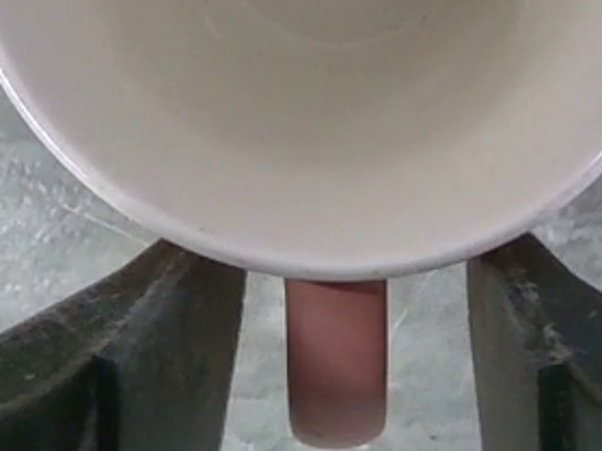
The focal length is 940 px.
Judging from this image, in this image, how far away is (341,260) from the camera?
0.11 m

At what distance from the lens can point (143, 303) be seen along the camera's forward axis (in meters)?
0.10

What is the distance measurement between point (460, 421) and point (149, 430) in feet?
0.50

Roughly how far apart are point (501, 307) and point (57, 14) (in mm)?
59

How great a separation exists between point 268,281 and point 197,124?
0.11 meters

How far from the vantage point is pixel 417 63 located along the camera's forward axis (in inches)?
5.39

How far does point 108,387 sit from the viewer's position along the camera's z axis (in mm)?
85

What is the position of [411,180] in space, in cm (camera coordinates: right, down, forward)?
(1.4, -0.6, 11.4)

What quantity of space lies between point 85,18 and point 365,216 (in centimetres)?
4.0

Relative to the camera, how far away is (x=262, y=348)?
0.765 ft

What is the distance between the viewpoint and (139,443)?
3.73 inches

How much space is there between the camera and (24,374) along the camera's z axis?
0.276 feet

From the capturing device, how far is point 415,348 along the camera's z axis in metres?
0.23

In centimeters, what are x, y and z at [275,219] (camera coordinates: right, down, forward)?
(-0.3, -0.1, 11.0)

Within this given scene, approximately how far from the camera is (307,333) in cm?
12.9

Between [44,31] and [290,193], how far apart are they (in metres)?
0.03

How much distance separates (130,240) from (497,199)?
13.5cm

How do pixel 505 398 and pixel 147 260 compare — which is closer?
pixel 505 398

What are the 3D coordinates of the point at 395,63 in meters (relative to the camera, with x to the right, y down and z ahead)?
(0.014, -0.024, 0.139)
